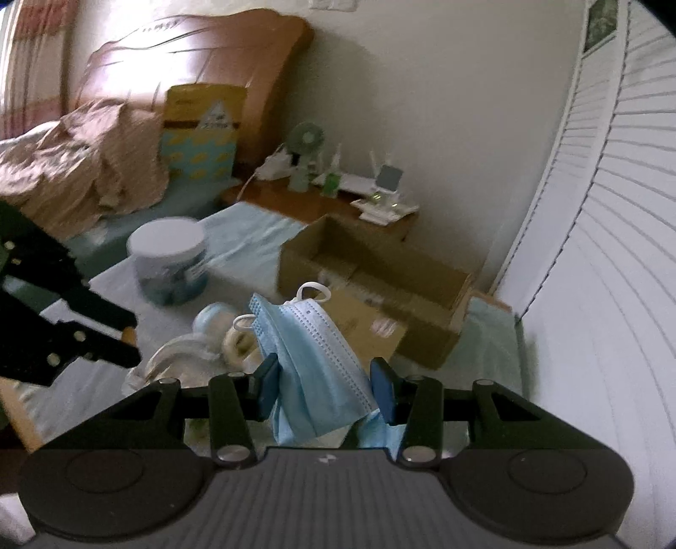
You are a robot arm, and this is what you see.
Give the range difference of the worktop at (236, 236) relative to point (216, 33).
Just about -35.6 cm.
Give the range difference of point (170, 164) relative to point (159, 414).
Just about 74.3 cm.
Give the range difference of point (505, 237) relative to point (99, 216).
Just about 26.6 cm.
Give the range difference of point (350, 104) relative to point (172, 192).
Just about 12.9 cm.
